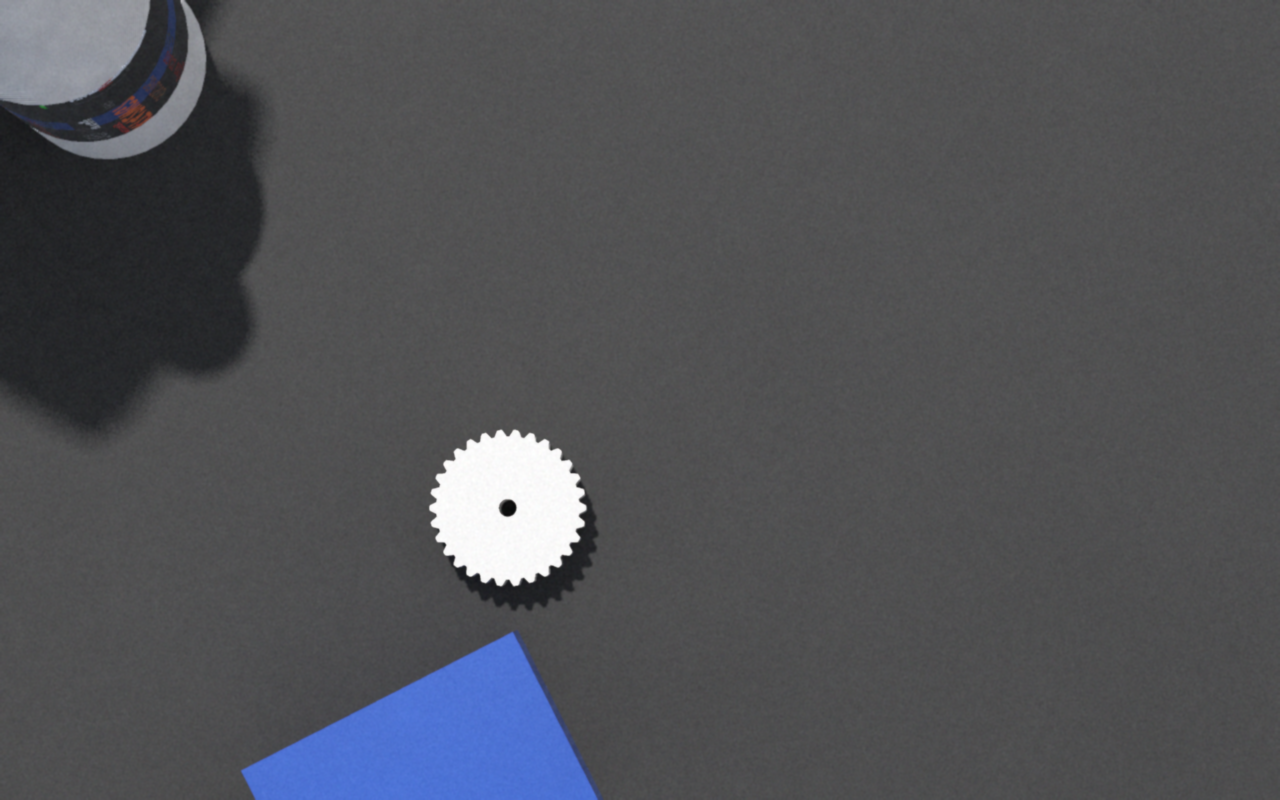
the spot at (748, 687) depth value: 986 mm
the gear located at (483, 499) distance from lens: 969 mm
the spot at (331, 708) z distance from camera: 985 mm
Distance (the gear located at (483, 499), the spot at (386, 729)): 75 mm
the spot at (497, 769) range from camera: 946 mm
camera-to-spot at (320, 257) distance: 993 mm
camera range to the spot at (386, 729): 946 mm
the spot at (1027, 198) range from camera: 994 mm
